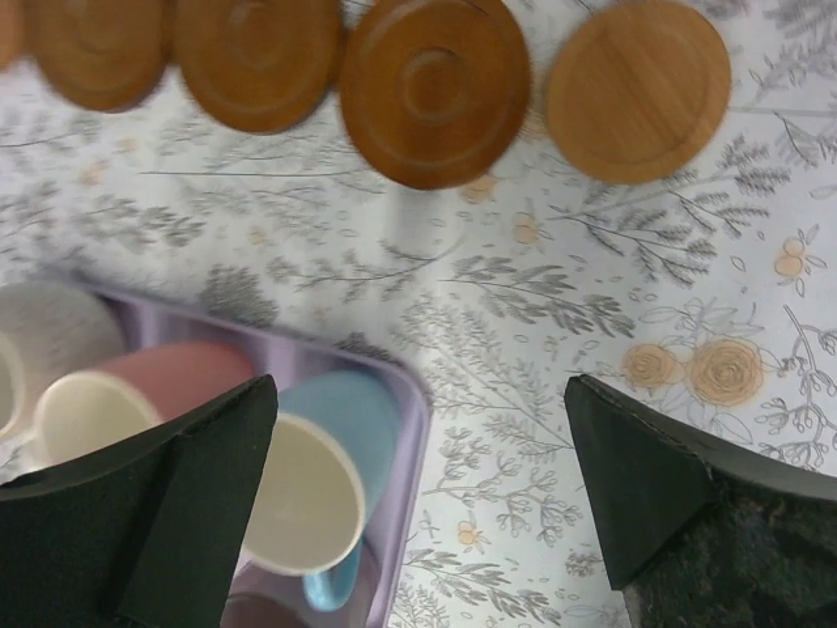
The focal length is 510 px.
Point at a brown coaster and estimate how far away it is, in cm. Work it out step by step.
Position in the image: (637, 90)
Edge pixels: (548, 92), (729, 92)
Size in pixels = 729 - 548 = 181 px
True size ≈ 8.7 cm
Distance = focal length * true size / size in pixels = 510 * 8.7 / 181 = 24.5 cm
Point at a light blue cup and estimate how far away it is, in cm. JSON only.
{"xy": [335, 432], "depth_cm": 23.3}
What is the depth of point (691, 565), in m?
0.079
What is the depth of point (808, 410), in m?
0.278
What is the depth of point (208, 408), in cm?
11.0
